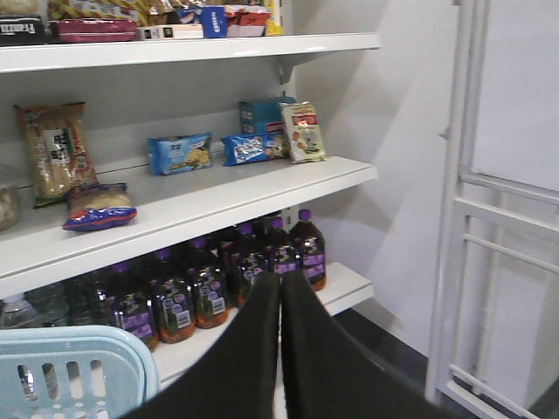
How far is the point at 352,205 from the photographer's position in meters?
1.40

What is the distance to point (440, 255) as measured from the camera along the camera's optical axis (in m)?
0.74

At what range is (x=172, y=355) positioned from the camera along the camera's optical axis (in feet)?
2.87

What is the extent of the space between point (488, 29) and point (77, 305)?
914 mm

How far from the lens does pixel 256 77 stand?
46.93 inches

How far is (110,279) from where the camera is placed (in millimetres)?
889

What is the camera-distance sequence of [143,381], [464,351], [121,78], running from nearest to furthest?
[143,381], [121,78], [464,351]

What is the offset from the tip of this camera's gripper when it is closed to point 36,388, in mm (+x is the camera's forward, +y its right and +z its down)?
(203, -182, 113)

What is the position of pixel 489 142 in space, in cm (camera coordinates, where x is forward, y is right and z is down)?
(62.9, 30.7, -8.2)

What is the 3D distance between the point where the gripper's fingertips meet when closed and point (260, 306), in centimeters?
2.8

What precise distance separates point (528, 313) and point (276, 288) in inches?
42.90

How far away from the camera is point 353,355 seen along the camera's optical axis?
76 millimetres

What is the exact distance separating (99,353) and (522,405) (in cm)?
110.0

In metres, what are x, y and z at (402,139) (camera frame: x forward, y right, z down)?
(1.176, 0.338, -0.162)

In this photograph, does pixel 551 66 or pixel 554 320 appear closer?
pixel 551 66

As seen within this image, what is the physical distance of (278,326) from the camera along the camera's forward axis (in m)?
0.09

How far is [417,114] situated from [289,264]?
51.6cm

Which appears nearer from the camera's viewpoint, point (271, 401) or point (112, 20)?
point (271, 401)

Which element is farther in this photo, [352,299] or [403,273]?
[403,273]

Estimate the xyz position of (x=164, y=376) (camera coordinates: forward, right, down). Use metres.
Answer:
(0.820, -0.217, 0.339)

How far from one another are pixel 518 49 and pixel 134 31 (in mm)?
580

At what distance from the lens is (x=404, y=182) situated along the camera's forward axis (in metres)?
1.21

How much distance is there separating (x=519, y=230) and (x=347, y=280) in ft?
1.82

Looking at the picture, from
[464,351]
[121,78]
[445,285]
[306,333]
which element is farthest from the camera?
[464,351]

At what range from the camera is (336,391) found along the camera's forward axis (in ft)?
0.21

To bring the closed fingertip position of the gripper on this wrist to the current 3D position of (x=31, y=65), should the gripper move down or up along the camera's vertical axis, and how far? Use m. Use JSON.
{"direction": "up", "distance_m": 0.202}

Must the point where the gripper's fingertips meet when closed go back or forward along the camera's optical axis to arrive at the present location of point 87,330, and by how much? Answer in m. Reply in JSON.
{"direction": "forward", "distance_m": 0.200}
